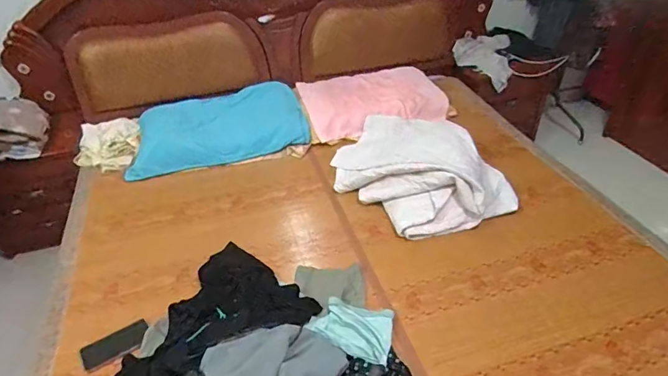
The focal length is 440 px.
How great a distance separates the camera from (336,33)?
6.622ft

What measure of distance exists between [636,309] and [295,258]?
3.022ft

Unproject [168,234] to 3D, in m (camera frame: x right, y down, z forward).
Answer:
(-0.534, 0.150, 1.427)

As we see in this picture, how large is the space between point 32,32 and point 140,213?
95.7 cm

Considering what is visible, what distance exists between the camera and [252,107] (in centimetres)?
186.5

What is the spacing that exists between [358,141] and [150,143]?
31.59 inches

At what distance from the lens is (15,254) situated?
6.204 feet

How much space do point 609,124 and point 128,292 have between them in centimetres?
247.0

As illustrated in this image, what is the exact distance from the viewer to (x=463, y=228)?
137.6cm

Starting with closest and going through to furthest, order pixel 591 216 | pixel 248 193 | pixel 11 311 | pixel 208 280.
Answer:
pixel 208 280 → pixel 591 216 → pixel 248 193 → pixel 11 311

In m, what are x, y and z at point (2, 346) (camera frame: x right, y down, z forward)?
(-1.344, 0.642, 1.788)

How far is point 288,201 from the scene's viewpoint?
5.058 feet

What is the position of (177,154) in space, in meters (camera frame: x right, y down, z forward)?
(-0.593, -0.129, 1.672)

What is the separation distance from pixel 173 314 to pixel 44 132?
1153 millimetres

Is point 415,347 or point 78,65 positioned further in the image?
point 78,65

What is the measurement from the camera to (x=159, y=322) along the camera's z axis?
111.6cm

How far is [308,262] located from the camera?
1.325m

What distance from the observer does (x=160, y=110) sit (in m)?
1.810

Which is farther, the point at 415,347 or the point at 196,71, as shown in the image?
the point at 196,71

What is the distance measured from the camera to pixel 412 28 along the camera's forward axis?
6.781 feet

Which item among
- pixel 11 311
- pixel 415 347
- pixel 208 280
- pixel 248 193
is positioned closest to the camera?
pixel 415 347

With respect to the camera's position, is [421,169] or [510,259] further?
[421,169]

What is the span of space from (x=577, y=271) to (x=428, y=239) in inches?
16.39
